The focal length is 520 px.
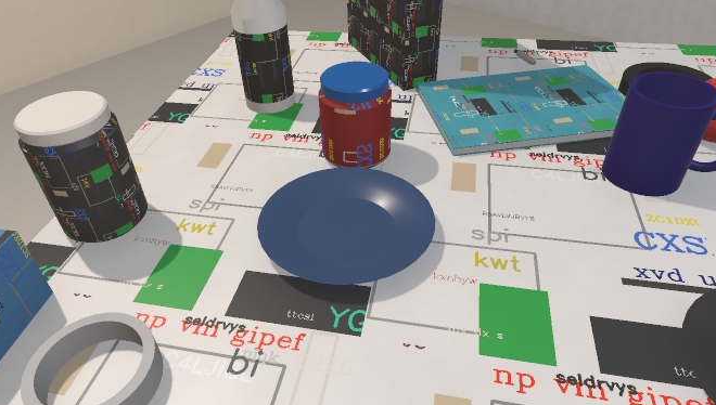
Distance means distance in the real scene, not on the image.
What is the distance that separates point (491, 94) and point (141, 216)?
46.3 centimetres

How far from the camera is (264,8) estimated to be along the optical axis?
24.19 inches

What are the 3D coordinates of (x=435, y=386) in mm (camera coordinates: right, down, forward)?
(56, 134, 377)

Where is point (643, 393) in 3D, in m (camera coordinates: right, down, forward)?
(0.200, 0.135, 0.371)

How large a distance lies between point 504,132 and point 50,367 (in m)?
0.517

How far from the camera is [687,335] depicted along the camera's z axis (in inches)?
15.42

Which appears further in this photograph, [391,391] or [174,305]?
[174,305]

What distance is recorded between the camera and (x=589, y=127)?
626 mm

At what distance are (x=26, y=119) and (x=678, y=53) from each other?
86.7cm

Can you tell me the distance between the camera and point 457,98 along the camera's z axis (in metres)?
0.691

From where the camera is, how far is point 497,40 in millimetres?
862

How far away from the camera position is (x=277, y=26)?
2.070 ft

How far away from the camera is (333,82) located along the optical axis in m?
0.538

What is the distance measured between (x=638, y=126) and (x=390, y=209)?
0.822 feet

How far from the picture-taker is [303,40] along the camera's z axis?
88.8 cm

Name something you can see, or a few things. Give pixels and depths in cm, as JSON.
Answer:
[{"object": "jar", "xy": [355, 114], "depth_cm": 53.5}]
